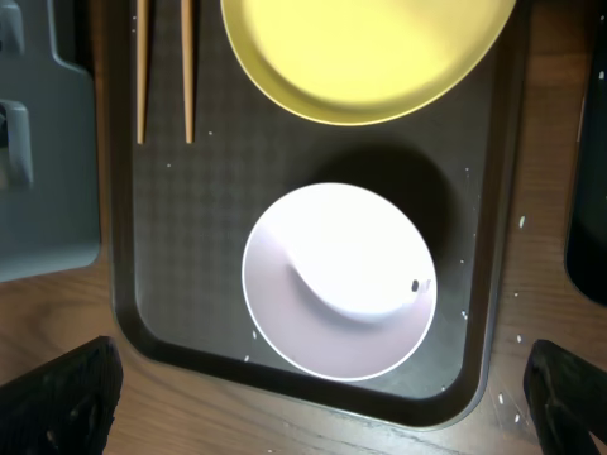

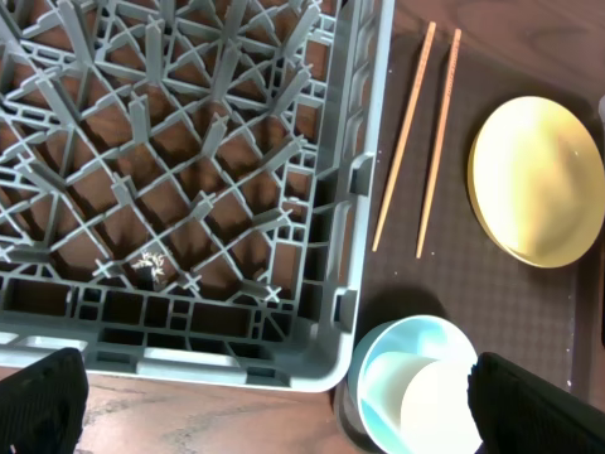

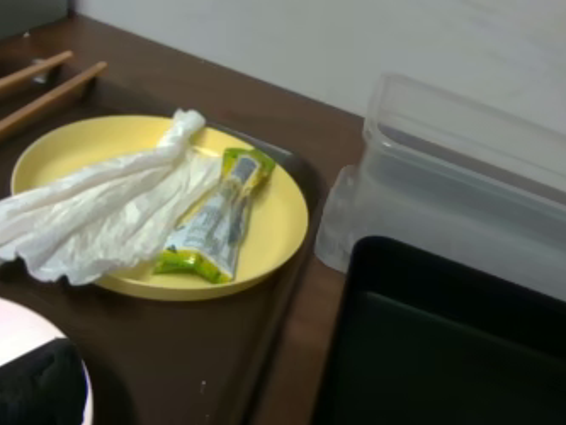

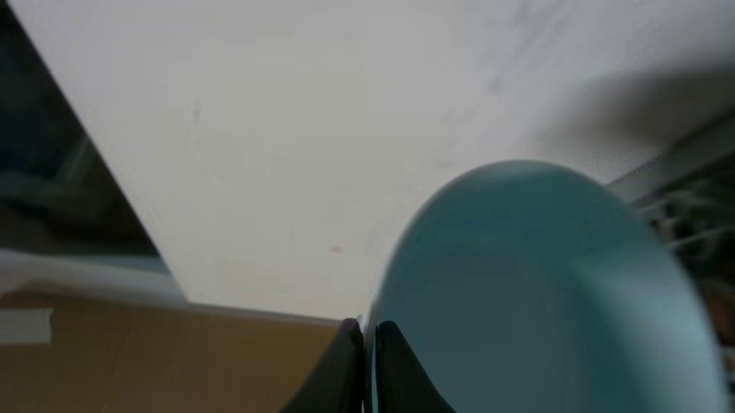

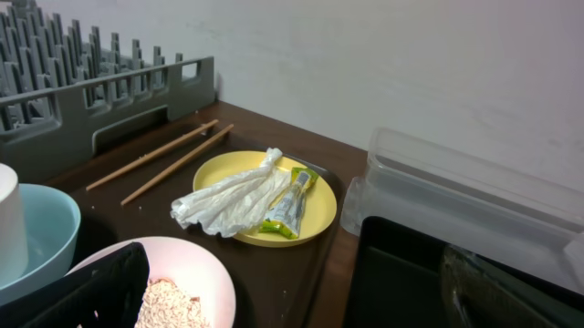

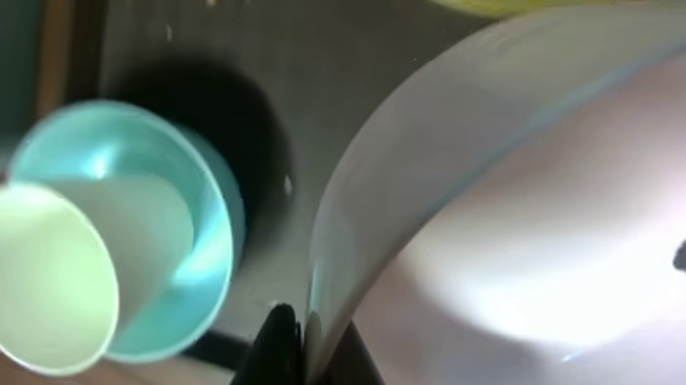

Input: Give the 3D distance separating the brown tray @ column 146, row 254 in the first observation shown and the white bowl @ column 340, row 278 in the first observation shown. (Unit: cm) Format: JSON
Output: {"result_cm": 17.3}
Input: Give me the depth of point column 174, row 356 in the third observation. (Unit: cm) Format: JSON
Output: {"result_cm": 29.4}
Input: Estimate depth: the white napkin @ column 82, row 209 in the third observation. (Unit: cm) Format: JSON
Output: {"result_cm": 31.8}
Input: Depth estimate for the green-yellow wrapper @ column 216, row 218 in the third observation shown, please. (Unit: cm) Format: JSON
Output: {"result_cm": 35.3}
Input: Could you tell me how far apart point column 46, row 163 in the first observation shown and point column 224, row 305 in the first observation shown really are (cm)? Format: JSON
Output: {"result_cm": 17.6}
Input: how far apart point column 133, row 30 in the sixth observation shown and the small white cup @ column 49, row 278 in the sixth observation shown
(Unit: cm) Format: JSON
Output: {"result_cm": 12.9}
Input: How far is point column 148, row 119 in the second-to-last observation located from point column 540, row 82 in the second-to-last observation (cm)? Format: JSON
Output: {"result_cm": 63.9}
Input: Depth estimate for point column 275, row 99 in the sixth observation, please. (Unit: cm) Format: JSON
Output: {"result_cm": 27.0}
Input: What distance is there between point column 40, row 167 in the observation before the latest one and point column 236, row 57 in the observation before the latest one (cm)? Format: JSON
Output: {"result_cm": 40.4}
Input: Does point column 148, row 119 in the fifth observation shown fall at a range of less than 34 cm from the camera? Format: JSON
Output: {"result": false}
